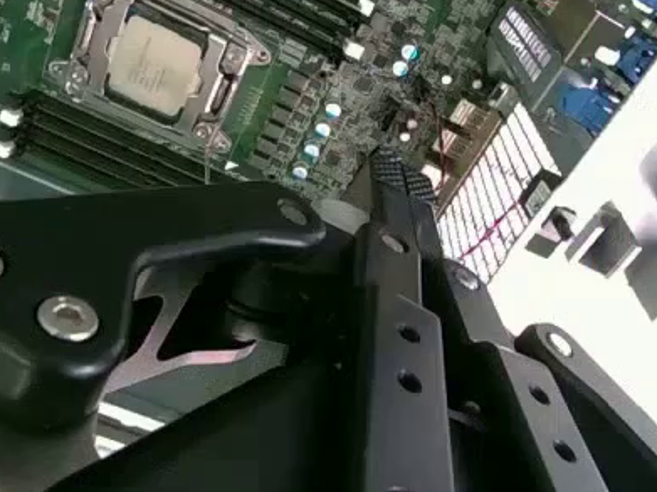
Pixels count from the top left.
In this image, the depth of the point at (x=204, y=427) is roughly 7.1 cm.
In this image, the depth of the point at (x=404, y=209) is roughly 13.9 cm.
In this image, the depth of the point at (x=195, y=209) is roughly 10.0 cm.
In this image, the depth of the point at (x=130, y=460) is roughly 6.4 cm.
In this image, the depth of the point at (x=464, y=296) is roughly 11.8 cm.
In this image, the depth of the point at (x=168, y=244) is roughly 8.9 cm.
